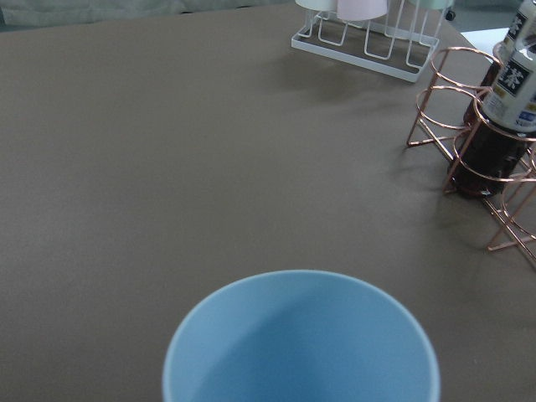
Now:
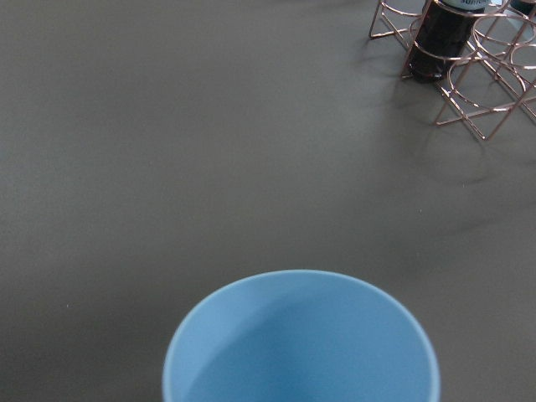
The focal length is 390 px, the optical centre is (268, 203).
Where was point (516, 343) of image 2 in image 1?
out of view
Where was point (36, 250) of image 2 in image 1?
out of view
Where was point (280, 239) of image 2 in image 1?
out of view
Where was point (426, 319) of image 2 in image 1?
out of view
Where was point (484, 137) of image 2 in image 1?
out of view
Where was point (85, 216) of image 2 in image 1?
out of view
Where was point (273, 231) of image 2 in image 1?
out of view
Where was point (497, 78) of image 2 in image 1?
out of view
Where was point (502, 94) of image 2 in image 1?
out of view
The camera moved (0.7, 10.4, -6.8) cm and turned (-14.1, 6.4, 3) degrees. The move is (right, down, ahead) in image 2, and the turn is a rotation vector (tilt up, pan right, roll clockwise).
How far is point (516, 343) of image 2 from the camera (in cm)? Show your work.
In image 1: out of view, so can't triangulate
Depth ≈ 34.9 cm
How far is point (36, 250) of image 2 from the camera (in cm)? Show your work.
In image 1: out of view, so can't triangulate
Depth ≈ 35.9 cm
